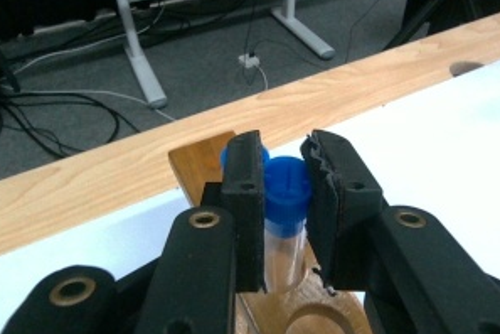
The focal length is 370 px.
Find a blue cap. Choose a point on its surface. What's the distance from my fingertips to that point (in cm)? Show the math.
Where the fingertips would meet: pixel (282, 175), depth: about 11.4 cm
Blue cap: pixel (287, 181), depth: about 9.3 cm
Forward = object depth - fingertip depth = 9.3 - 11.4 = -2.1 cm
Right of the fingertips: about 0.0 cm
Down from the fingertips: about 0.0 cm
Distance = sqrt(forward^2 + right^2 + down^2) = sqrt((-2.1)^2 + 0.0^2 + 0.0^2) = 2.1 cm
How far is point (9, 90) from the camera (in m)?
1.477
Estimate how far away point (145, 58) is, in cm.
154.6
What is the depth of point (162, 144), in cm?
33.7
